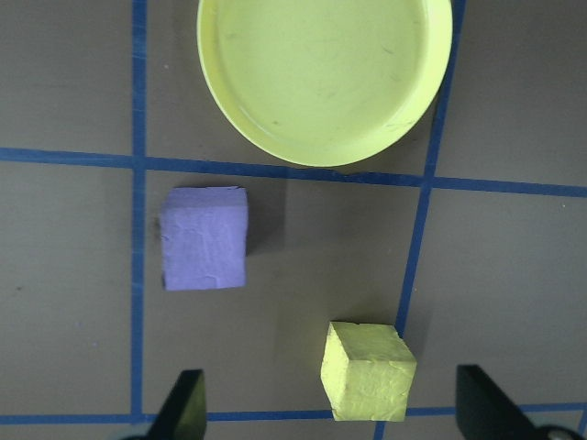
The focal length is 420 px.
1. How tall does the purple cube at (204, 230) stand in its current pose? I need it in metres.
Approx. 0.061 m.
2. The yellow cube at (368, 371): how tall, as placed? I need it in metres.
Approx. 0.062 m.
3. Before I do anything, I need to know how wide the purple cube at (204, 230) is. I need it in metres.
Approx. 0.056 m.
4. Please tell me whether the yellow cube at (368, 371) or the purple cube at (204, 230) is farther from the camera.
The yellow cube.
